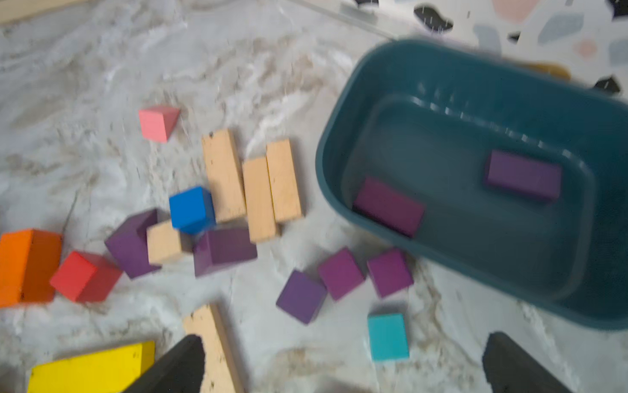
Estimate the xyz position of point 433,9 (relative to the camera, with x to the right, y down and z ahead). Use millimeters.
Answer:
(139, -203, 314)

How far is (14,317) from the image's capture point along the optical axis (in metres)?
0.294

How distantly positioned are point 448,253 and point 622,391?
0.152 m

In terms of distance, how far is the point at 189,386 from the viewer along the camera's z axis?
94 millimetres

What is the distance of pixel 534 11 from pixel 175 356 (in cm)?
37.2

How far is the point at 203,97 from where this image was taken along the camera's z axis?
1.109ft

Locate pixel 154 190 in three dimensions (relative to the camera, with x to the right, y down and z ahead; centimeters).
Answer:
(-15.8, -0.6, 31.2)

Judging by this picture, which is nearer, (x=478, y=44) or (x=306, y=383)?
(x=306, y=383)

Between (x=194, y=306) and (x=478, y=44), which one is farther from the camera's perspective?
(x=478, y=44)

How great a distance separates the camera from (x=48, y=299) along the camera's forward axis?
0.287 m

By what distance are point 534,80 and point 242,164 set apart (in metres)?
0.273

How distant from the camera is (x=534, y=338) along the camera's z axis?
0.706 ft

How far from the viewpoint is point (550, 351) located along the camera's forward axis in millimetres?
211

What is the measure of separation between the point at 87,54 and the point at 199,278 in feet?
1.016

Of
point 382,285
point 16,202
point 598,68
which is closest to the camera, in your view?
point 382,285

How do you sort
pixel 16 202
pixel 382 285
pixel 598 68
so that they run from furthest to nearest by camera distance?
pixel 16 202 → pixel 598 68 → pixel 382 285

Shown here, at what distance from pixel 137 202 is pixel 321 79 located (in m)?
0.224

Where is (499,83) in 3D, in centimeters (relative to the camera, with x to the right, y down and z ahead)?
(16.1, -9.1, 22.9)

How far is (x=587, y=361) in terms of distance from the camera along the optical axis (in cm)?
20.5

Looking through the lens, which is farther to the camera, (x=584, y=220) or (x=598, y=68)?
(x=598, y=68)

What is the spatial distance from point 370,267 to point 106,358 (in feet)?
0.723

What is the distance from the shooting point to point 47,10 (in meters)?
0.411

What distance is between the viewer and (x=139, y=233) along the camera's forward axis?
27.2cm
